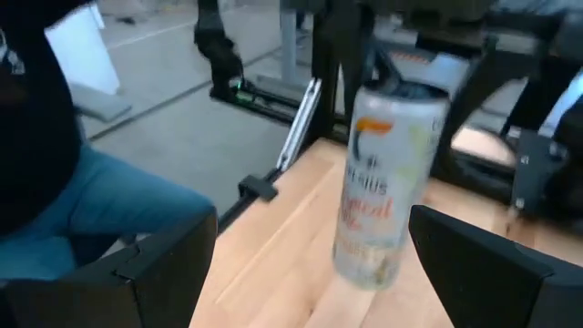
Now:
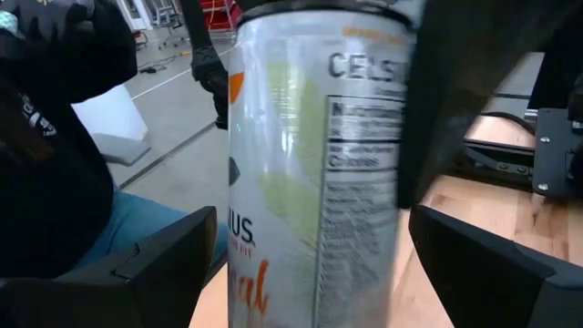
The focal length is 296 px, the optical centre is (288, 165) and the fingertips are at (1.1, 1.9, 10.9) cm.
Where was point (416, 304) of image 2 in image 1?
[399, 298]
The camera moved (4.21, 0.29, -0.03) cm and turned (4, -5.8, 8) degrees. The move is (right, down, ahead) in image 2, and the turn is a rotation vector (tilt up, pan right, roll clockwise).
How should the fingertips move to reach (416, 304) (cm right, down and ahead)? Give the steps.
Same point in image 1: (399, 298)
Lens distortion: small
With the camera's turn undone = (399, 298) rotated by (-4, 5.8, -8) degrees = (460, 310)
Parallax in x = 460 − 416 = 44 px
Pixels from centre = 460 − 288 = 172 px
Depth = (focal length × move right − pixels from centre × move ahead) / parallax = (296 × 4.21 − 172 × (-0.03)) / 44 = (1246.16 − (-5.16)) / 44 = 1251.32 / 44 = 28.4 cm
Right of the camera ≈ 12.4 cm
Down from the camera ≈ 13.5 cm
Offset = (right, down, depth) − fingertips = (12.4, 13.5, 28.4) − (1.1, 1.9, 10.9) = (11.3, 11.6, 17.5) cm
If I closed now, would that point be between the fingertips? no
